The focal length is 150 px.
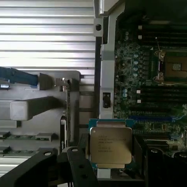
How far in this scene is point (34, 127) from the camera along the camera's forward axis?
36.6 cm

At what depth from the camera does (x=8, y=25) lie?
370mm

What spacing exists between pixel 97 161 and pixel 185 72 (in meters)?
0.300

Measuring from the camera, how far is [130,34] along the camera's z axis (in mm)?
339

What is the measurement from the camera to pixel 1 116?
365 millimetres

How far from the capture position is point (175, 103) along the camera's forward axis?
0.337 meters

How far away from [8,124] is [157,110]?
346 millimetres

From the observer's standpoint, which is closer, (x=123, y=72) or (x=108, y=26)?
(x=108, y=26)

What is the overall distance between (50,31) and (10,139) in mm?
265

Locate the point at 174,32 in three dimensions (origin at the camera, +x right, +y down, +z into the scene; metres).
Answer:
(0.179, -0.135, 0.333)

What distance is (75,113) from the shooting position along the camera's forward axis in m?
0.364

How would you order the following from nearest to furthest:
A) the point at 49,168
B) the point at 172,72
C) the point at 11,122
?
the point at 49,168 < the point at 172,72 < the point at 11,122

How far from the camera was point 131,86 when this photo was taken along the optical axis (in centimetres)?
34.3

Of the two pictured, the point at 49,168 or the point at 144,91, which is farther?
the point at 144,91

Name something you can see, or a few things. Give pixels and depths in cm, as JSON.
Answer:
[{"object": "small silvery square cpu", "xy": [110, 145], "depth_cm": 13.9}]

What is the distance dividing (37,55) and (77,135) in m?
0.212

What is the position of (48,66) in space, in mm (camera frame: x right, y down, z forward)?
(-107, -63, 368)

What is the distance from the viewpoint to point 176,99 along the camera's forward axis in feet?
1.101
